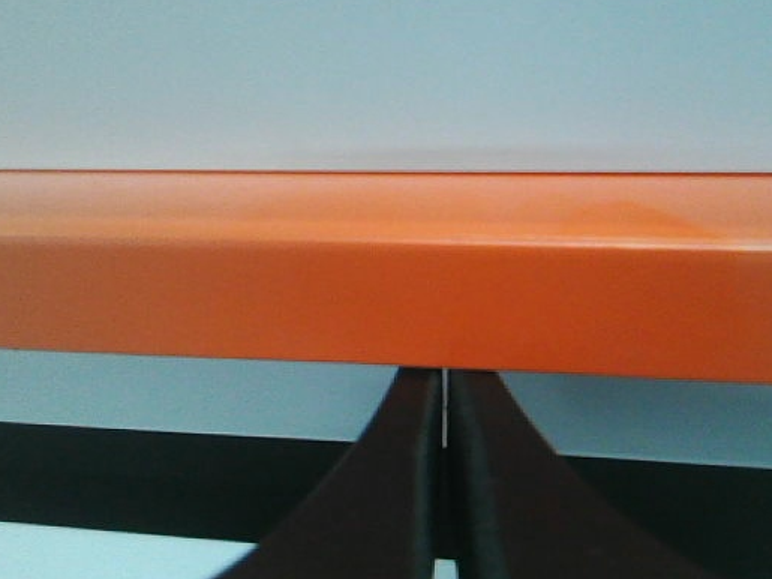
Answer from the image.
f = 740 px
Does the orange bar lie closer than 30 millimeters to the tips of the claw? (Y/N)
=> N.
